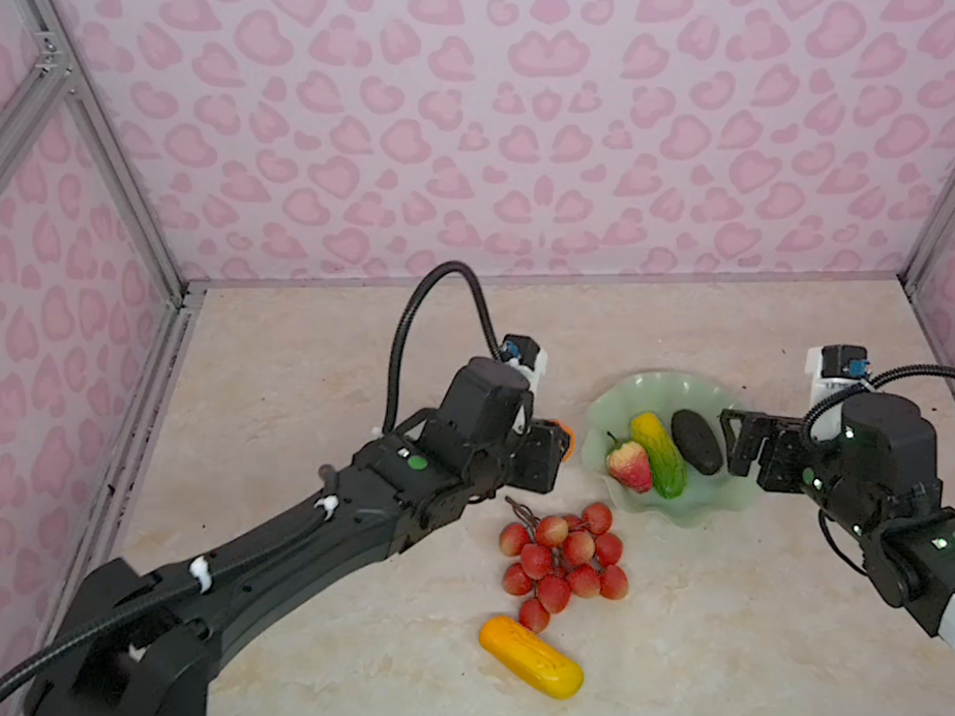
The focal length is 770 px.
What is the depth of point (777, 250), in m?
1.235
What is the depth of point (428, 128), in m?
1.065
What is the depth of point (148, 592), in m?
0.448
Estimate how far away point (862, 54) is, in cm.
98.8
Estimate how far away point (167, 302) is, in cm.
126.2
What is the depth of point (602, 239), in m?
1.214
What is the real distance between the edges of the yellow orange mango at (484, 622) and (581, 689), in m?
0.124
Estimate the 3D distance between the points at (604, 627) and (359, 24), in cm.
77.9
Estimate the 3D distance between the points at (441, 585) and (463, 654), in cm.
8.5
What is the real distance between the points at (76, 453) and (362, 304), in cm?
44.4
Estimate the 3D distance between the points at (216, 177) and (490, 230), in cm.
40.8
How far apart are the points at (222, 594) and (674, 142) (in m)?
0.859
